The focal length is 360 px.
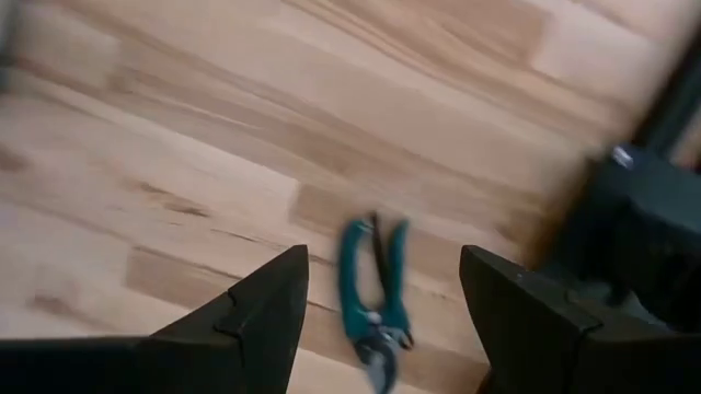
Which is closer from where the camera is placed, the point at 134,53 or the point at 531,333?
the point at 531,333

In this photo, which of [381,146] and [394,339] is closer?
[381,146]

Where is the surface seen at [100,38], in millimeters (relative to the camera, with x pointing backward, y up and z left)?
(-234, 105, 172)

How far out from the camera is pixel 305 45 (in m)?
0.237

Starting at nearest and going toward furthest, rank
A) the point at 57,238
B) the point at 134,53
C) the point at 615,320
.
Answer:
the point at 615,320, the point at 134,53, the point at 57,238

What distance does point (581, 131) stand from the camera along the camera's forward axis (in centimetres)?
25.4

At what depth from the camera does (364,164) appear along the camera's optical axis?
0.258 metres

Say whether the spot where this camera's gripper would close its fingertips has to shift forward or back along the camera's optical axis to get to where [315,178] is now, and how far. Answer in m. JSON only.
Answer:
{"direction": "forward", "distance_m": 0.151}

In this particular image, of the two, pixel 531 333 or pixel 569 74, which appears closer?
pixel 531 333

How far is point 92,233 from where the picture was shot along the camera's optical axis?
0.269 metres

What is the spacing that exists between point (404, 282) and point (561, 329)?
8.77 inches

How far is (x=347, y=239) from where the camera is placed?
0.266 metres

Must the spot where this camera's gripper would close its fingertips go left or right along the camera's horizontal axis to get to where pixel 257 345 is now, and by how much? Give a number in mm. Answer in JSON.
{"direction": "left", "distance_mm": 29}

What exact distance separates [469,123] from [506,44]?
0.057 m

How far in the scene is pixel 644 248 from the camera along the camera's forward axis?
0.657 feet

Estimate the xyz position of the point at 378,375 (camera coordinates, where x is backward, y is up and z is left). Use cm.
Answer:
(-29.8, -15.2, -1.7)

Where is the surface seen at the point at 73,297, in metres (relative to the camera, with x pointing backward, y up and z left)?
(-0.282, -0.081, 0.228)

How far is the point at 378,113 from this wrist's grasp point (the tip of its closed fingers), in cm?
15.9

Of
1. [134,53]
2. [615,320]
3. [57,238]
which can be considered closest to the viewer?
[615,320]

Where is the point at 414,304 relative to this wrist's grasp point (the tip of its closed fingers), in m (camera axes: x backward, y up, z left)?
(-0.178, -0.069, -0.035)

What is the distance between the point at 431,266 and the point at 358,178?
90mm

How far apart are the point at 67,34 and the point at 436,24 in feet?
0.806

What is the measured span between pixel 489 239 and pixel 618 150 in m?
0.106

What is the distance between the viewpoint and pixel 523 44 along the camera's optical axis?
23.8cm

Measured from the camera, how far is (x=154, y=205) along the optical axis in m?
0.264

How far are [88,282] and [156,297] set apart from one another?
0.177 ft

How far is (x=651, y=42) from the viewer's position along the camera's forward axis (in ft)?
0.783
